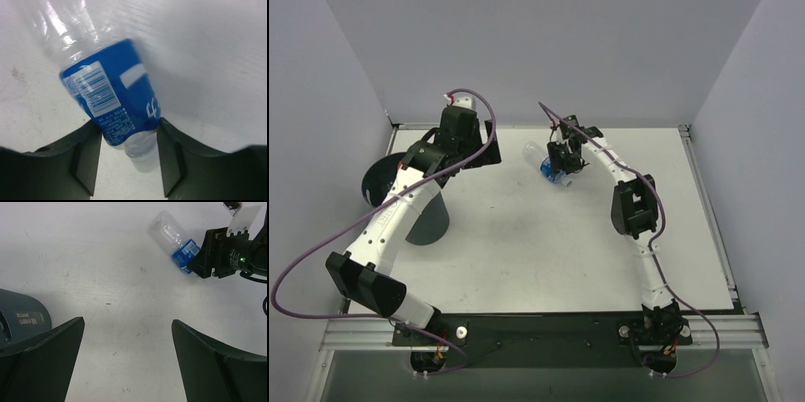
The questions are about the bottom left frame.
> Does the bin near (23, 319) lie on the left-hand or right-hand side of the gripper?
left
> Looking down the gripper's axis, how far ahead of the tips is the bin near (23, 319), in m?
about 0.055 metres
